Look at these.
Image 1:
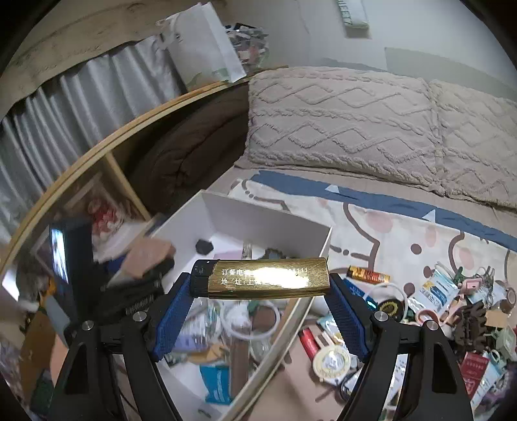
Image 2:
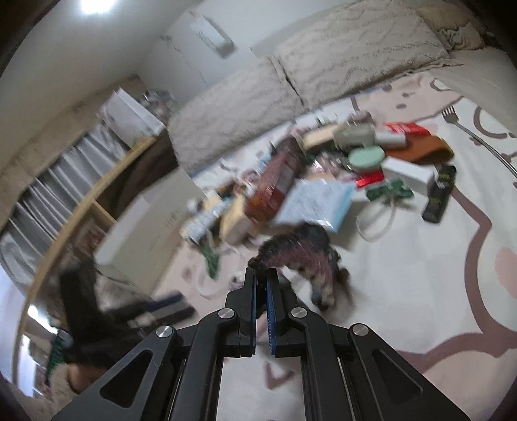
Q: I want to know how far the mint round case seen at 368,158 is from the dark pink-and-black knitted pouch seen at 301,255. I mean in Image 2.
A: 17.4 centimetres
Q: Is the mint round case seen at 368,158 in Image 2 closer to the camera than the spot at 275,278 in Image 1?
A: No
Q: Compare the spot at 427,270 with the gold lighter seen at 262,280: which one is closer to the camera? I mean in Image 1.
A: The gold lighter seen at 262,280
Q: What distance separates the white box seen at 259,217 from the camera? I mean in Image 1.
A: 33.8 centimetres
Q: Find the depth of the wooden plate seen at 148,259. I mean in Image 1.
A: 23.1 centimetres
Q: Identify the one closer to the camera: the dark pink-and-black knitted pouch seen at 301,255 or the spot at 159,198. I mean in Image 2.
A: The dark pink-and-black knitted pouch seen at 301,255
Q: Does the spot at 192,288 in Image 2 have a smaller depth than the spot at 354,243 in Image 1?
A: Yes
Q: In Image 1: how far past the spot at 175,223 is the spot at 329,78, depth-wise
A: 14.0 centimetres
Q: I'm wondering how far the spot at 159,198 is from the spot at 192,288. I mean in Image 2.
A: 23.3 centimetres
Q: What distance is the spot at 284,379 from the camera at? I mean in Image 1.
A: 21.9 centimetres
